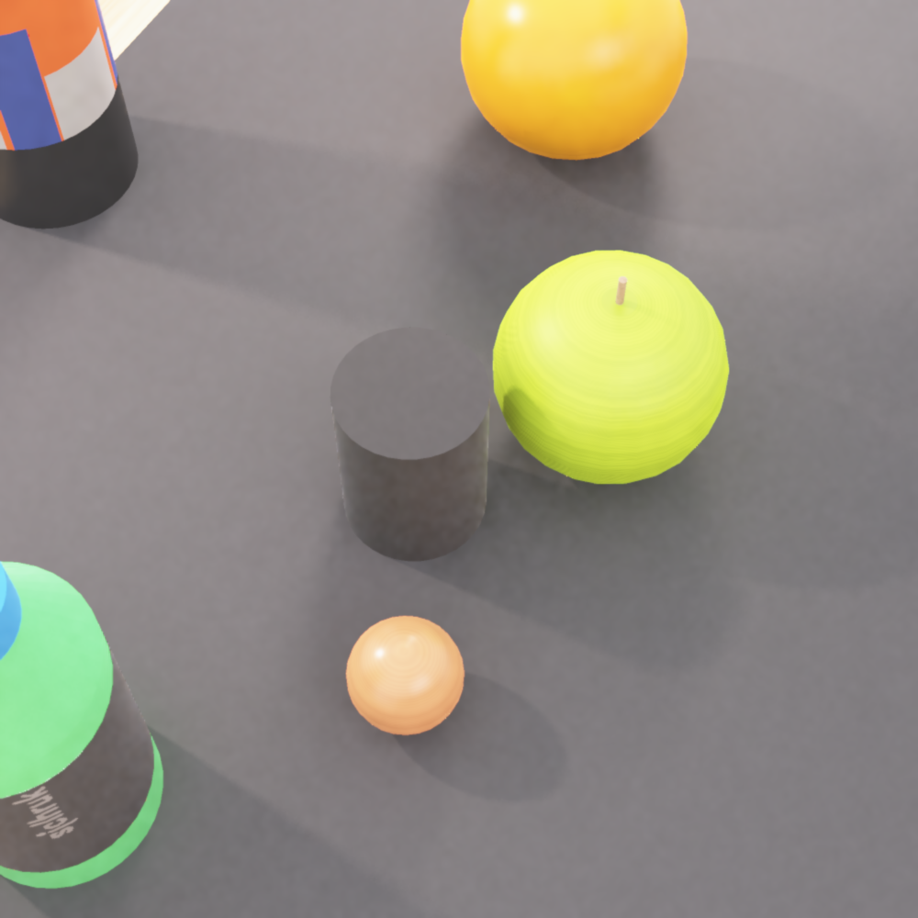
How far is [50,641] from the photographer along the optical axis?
1.103 ft

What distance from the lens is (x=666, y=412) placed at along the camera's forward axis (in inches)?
16.82

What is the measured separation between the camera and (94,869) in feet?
1.32

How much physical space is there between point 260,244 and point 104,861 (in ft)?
0.73

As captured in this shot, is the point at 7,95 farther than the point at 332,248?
No

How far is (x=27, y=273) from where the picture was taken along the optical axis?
0.52 meters

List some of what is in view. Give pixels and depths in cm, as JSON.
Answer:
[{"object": "ball", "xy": [405, 675], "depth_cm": 40.5}]

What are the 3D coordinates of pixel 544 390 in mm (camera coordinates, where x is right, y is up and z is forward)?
(25, 20, 430)

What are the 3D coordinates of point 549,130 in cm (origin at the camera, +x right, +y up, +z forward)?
(3.1, 11.2, 50.7)

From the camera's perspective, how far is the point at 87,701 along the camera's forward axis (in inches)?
13.50

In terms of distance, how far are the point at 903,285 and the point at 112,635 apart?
0.29 m

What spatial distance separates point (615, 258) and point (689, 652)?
0.391 ft

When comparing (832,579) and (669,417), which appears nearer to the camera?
(669,417)

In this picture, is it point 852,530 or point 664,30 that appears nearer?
point 852,530

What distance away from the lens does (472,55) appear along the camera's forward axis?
1.674 feet

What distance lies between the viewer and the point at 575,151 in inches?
20.36

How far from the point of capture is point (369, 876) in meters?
0.41
